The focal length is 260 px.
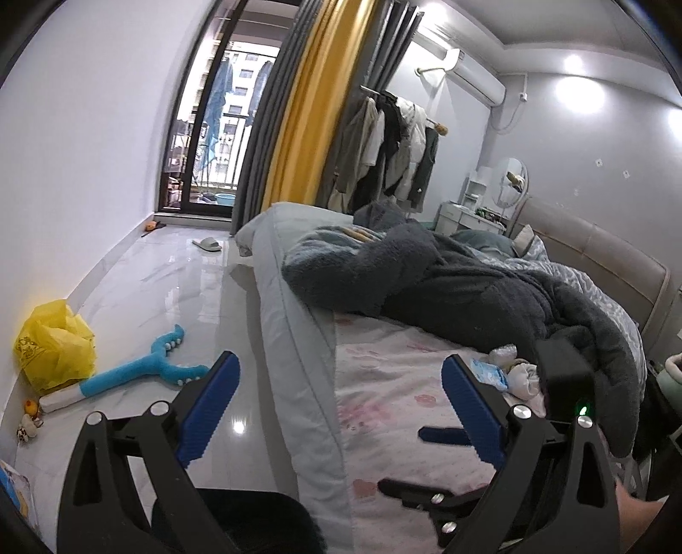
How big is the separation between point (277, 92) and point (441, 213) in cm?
191.2

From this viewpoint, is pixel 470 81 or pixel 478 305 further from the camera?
pixel 470 81

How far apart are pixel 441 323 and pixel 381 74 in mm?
2162

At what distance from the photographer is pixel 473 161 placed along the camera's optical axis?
7.764 feet

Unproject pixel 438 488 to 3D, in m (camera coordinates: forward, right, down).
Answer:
(0.120, 0.063, 0.131)

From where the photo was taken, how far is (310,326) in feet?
1.41

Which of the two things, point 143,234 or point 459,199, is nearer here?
point 143,234

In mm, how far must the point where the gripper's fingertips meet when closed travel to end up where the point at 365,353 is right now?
231

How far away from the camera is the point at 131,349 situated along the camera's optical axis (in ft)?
2.22

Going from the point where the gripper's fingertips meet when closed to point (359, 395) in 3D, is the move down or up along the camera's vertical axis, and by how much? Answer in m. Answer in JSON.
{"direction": "down", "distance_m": 0.100}

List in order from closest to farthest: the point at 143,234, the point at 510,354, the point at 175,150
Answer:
1. the point at 510,354
2. the point at 143,234
3. the point at 175,150

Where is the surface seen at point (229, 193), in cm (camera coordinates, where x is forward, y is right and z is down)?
(278.3, -130.1, -105.7)

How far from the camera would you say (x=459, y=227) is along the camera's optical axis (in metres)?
2.28

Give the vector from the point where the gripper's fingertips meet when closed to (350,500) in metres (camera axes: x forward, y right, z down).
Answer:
(0.080, 0.012, 0.200)

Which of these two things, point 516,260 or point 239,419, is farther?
point 516,260

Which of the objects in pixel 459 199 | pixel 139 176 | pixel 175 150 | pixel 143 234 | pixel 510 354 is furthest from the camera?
pixel 459 199

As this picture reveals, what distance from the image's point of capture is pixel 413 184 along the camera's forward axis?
6.672 ft

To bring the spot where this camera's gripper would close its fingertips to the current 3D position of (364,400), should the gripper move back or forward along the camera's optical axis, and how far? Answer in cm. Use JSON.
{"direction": "forward", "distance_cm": 15.5}

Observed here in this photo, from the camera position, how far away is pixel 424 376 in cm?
32.9

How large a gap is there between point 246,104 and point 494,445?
10.798 ft

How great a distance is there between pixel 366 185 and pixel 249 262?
103.4 centimetres

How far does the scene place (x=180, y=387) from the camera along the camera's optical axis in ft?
2.11

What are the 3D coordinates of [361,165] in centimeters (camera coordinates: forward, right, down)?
(173.5, 15.6, -83.0)

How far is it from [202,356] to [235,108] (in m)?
2.80

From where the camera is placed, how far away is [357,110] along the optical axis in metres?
1.61

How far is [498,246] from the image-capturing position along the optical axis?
4.741 feet

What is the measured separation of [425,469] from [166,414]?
0.24 m
